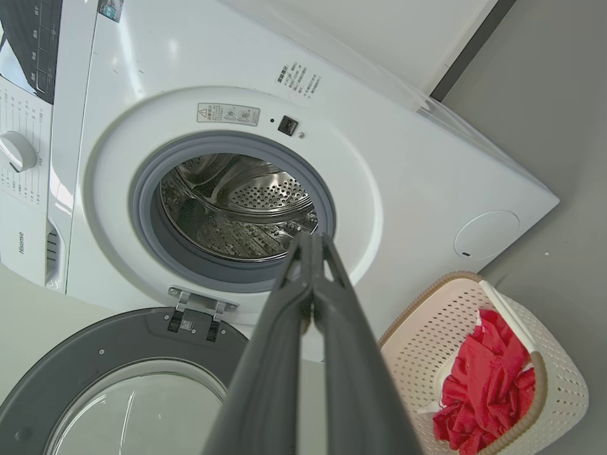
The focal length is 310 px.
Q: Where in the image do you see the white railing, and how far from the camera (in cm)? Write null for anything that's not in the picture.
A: null
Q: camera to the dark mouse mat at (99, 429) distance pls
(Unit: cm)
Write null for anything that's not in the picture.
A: null
